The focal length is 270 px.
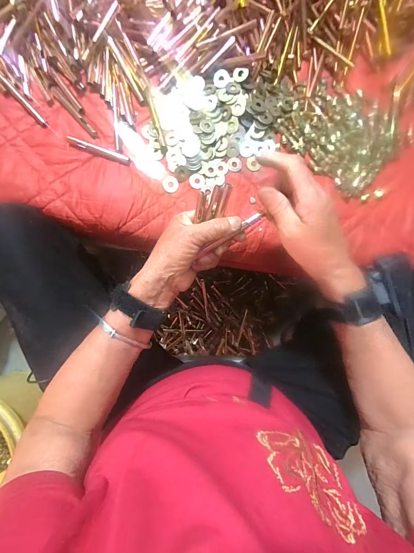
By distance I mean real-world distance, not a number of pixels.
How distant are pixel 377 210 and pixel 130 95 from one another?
406 mm

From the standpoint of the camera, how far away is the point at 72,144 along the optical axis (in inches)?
15.42

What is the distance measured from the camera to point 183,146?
408mm

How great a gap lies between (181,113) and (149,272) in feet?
0.86

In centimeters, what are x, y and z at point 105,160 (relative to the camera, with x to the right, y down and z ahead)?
(-14.8, -16.7, 39.7)

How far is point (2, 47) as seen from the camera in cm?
37.9

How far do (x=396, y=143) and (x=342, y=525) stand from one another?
497 millimetres

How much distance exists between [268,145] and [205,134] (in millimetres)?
95

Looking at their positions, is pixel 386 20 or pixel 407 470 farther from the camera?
pixel 386 20

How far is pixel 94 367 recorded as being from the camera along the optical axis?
289mm

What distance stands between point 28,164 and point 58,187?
0.171ft

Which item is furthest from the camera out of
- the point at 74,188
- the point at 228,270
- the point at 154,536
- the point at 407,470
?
the point at 228,270

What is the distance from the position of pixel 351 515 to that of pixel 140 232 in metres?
0.38

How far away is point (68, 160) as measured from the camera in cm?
39.2

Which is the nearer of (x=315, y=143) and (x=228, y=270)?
(x=315, y=143)

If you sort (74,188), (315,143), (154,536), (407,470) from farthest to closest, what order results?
(315,143) → (74,188) → (407,470) → (154,536)

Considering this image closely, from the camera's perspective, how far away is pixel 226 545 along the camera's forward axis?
0.17m

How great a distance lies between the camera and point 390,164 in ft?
1.46

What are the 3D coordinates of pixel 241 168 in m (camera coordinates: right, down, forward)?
(0.049, -0.161, 0.419)

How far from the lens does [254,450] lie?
0.807 ft

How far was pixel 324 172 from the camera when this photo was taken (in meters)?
0.43

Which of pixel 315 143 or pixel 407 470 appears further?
pixel 315 143

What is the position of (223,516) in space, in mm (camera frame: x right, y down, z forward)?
(11, 168, 186)
